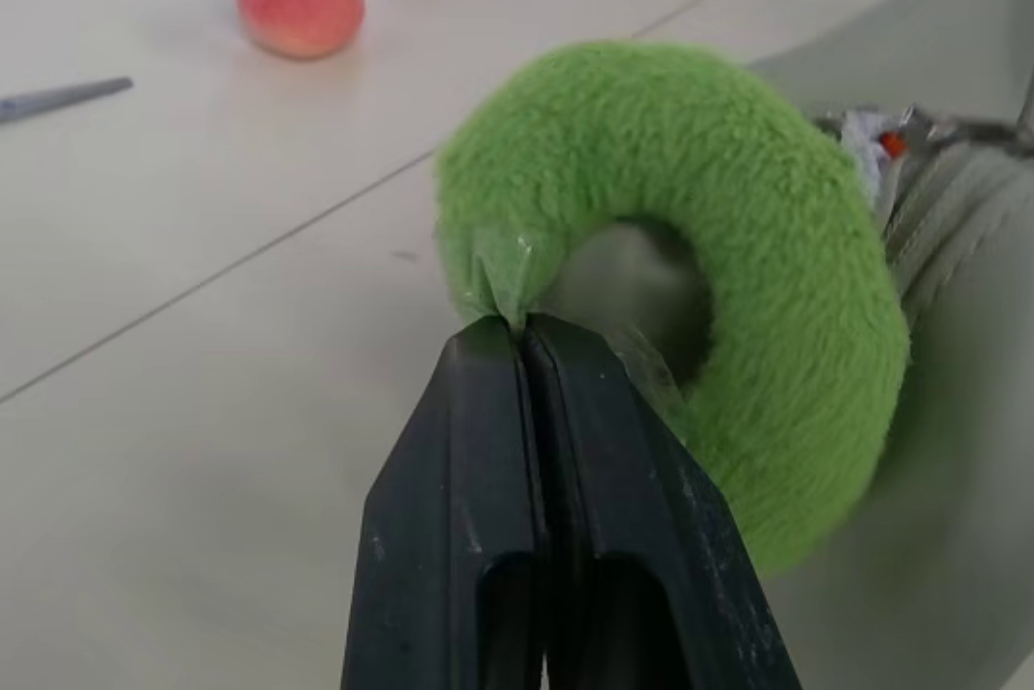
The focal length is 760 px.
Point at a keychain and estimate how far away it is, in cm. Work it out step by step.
Pixel: (738, 230)
Opposite edges: (491, 97), (888, 433)
Apparent span = √((888 - 491)² + (433 - 97)²) = 520 px
Real span ≈ 6.5 cm
Distance from the camera = focal length × real span / apparent span = 760 × 6.5 / 520 = 9.5 cm
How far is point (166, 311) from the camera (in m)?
0.272
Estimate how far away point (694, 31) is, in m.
0.435
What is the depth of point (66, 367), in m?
0.253
